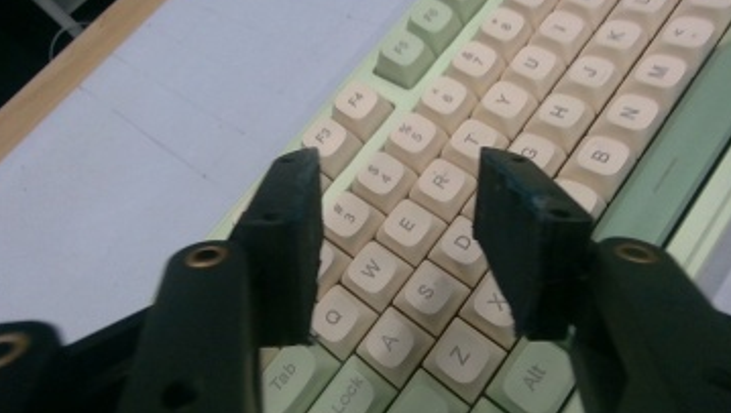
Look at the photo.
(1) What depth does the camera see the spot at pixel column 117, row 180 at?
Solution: 10.3 inches
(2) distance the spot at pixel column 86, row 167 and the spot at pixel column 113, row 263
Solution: 3.4 inches
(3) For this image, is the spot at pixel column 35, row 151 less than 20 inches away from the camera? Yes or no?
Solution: yes
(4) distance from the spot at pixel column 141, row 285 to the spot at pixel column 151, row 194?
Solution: 2.7 inches
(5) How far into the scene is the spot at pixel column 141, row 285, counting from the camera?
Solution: 8.1 inches
